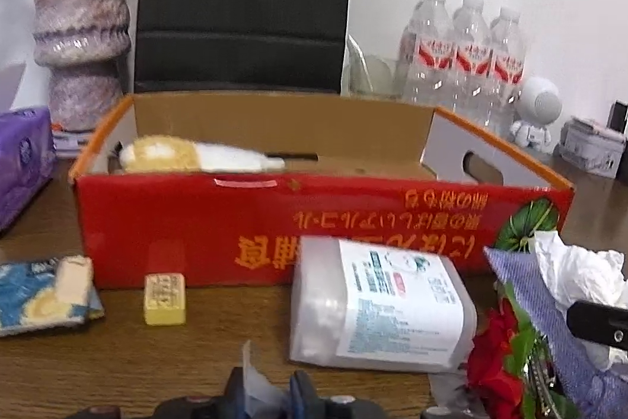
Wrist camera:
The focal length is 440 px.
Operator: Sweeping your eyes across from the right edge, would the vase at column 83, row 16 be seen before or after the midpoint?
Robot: after
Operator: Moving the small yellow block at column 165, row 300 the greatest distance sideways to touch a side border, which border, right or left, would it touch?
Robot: right
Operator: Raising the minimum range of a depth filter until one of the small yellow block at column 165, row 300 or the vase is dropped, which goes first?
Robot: the small yellow block
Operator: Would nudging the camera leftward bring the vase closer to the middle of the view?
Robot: yes
